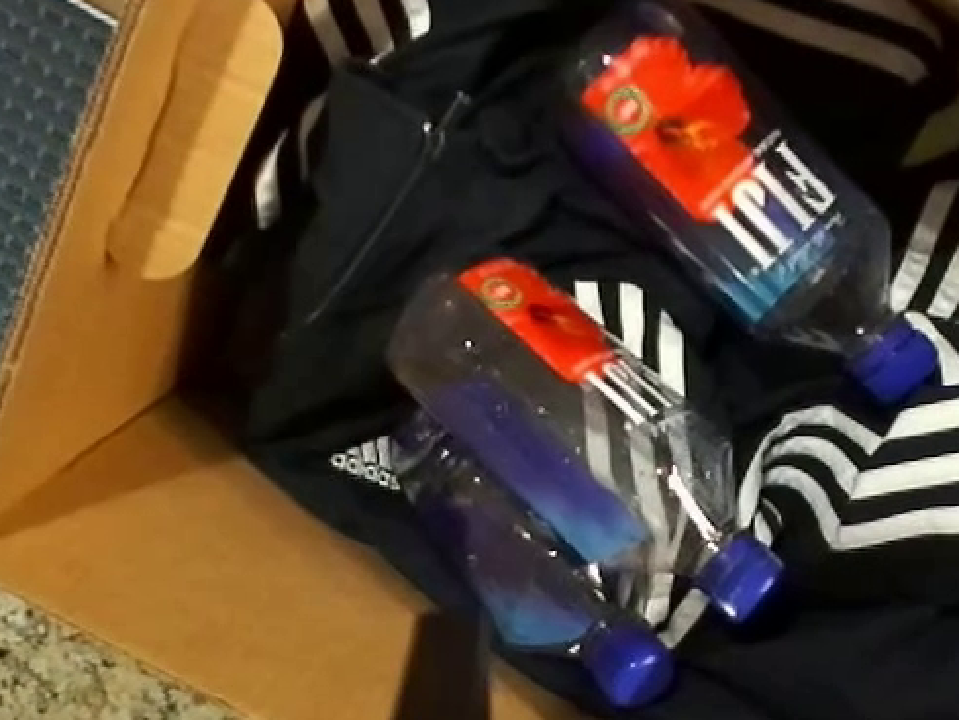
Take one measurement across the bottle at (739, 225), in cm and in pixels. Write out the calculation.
Real size ≈ 6.3 cm
Opposite edges: (695, 270), (817, 147)
Apparent size = √((817 − 695)² + (270 − 147)²) = 173 px
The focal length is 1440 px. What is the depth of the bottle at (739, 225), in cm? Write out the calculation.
Depth = focal length × real size / apparent size = 1440 × 6.3 / 173 = 52.4 cm
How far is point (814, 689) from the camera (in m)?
0.581
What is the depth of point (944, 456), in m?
0.523
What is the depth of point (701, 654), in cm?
60.6
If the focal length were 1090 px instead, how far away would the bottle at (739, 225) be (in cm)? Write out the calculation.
Depth = focal length × real size / apparent size = 1090 × 6.3 / 173 = 39.7 cm
